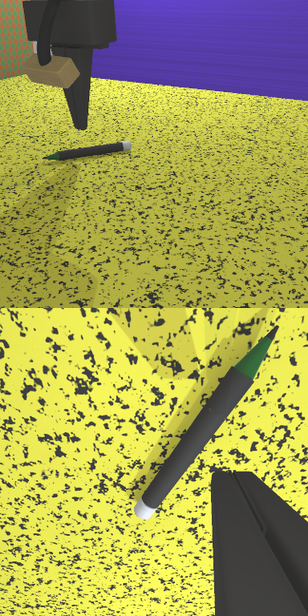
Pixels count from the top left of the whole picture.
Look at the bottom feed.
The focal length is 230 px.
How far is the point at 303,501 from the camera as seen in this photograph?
5.68 inches

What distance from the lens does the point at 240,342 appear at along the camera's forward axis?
0.096 metres

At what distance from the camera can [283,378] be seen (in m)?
0.103

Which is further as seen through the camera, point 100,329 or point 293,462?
point 293,462

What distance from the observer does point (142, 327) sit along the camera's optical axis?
0.311 feet

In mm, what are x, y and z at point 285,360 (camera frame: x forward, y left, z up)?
(99, -59, 45)

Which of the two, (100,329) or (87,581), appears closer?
(100,329)

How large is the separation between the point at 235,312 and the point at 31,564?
0.214 m

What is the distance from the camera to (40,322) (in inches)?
3.76

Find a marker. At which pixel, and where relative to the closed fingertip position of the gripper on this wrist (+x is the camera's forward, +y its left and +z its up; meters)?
(204, 426), offset (0.012, 0.008, 0.023)

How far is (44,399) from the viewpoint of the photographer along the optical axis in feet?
0.370

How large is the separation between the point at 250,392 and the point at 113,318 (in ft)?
0.225

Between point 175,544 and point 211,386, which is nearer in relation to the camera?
point 211,386

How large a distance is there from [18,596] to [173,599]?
14.1cm

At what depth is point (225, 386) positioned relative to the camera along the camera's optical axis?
3.81 inches

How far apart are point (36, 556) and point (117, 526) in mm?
73

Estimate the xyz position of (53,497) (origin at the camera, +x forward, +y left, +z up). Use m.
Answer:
(0.148, 0.063, -0.022)

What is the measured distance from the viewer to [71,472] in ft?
0.448
